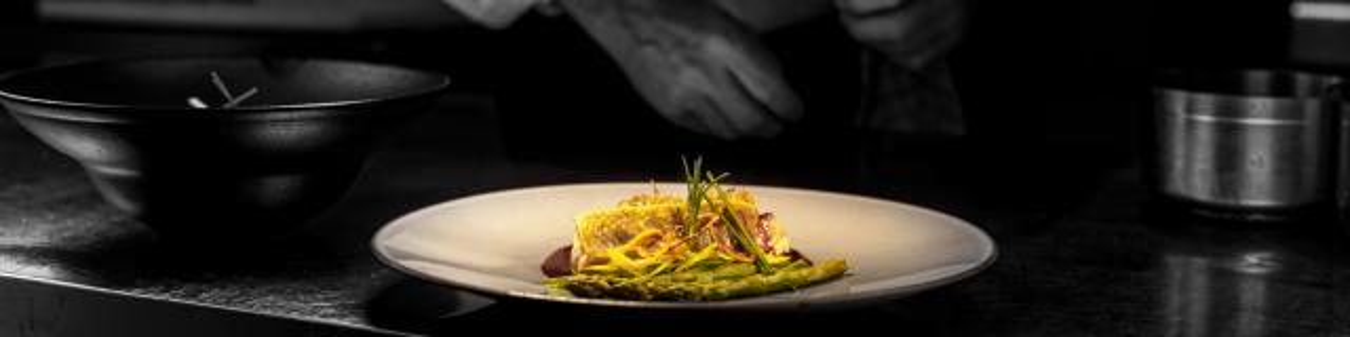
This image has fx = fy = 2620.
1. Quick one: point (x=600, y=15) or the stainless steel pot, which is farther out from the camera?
I'd go with point (x=600, y=15).
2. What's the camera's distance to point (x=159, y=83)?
Roughly 1.49m from the viewpoint.
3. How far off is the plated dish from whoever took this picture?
1.34m.
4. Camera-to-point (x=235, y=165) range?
1.31m from the camera.
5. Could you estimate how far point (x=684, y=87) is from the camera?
Maybe 1.86m.
